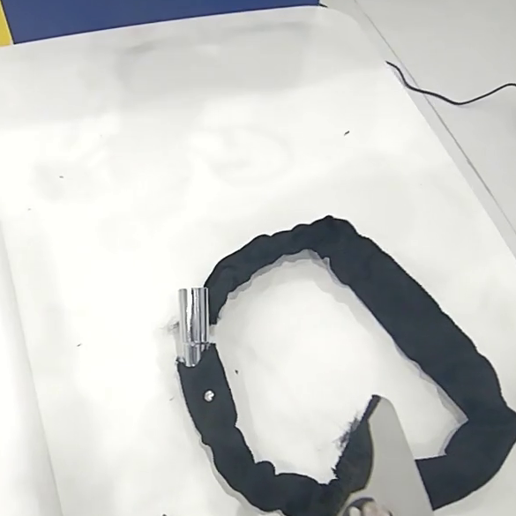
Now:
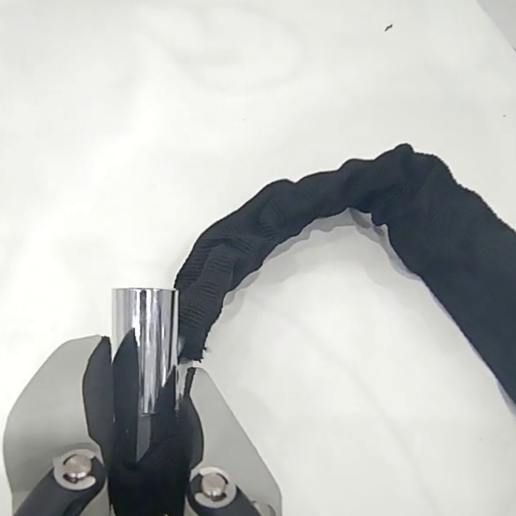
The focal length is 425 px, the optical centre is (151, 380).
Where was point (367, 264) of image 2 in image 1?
[316, 279]
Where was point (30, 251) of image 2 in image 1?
[133, 277]
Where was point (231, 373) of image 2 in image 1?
[240, 335]
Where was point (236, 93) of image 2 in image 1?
[247, 185]
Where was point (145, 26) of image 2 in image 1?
[193, 146]
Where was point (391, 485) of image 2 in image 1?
[325, 390]
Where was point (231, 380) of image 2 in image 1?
[240, 339]
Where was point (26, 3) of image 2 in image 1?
[122, 133]
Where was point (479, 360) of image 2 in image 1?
[382, 328]
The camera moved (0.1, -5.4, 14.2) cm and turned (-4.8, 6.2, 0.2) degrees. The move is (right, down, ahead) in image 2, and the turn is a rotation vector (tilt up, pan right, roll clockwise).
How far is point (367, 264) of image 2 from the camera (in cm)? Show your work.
Same point in image 1: (316, 279)
Lens distortion: small
Corrected for the turn = (316, 279) rotated by (4.8, -6.2, -0.2) degrees = (268, 244)
Disparity in x = 268 - 367 = -99 px
Pixels from centre = 268 - 151 = 117 px
Depth = (focal length × move right - pixels from centre × move ahead) / disparity = (425 × 0.1 - 117 × 14.2) / (-99) = (42.5 - 1661.4) / (-99) = -1618.9 / (-99) = 16.4 cm
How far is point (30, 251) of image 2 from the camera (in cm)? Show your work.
Same point in image 1: (133, 277)
Lens distortion: small
Corrected for the turn = (133, 277) rotated by (4.8, -6.2, -0.2) degrees = (85, 237)
Disparity in x = 85 - 30 = 55 px
Pixels from centre = 85 - 151 = -66 px
Depth = (focal length × move right - pixels from centre × move ahead) / disparity = (425 × 0.1 - (-66) × 14.2) / 55 = (42.5 - (-937.2)) / 55 = 979.7 / 55 = 17.8 cm
